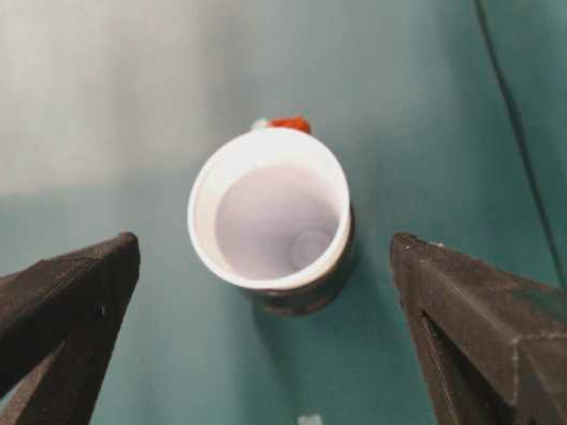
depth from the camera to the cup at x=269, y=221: 0.37 m
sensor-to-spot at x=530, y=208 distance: 0.39 m
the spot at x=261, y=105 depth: 0.43 m
